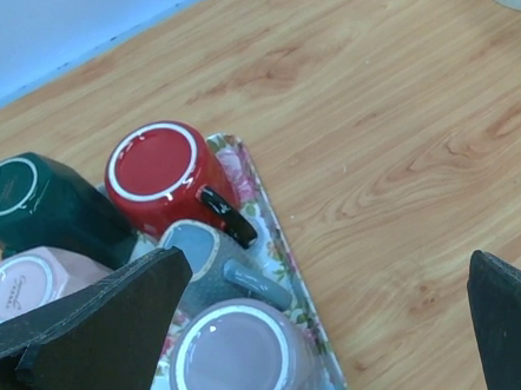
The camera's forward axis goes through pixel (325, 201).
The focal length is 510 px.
I'm trying to figure out where the red mug is compared to the tips of the gripper fingers. Can you give me x, y, z in inches? The axes follow the camera: x forward, y left, z up.
=> 8.7, 4.4, 1.2
